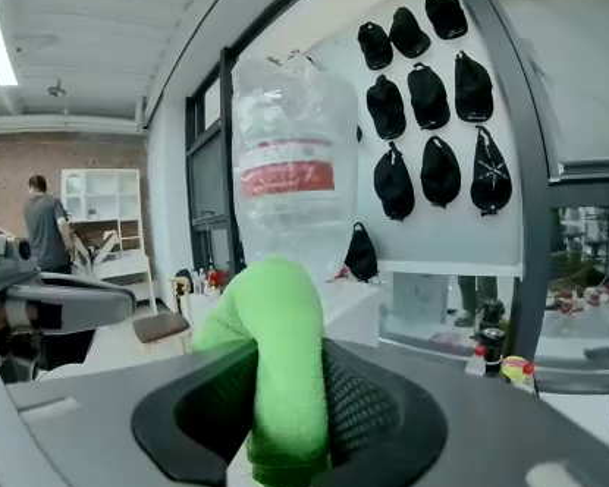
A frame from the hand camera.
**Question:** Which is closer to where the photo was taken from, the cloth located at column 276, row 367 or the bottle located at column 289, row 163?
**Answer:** The cloth, by the look of it.

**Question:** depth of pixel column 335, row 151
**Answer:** Close to 40.5 cm.

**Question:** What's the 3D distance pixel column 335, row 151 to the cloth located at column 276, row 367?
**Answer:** Just about 39.8 cm.

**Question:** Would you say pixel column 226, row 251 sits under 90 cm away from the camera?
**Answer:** no

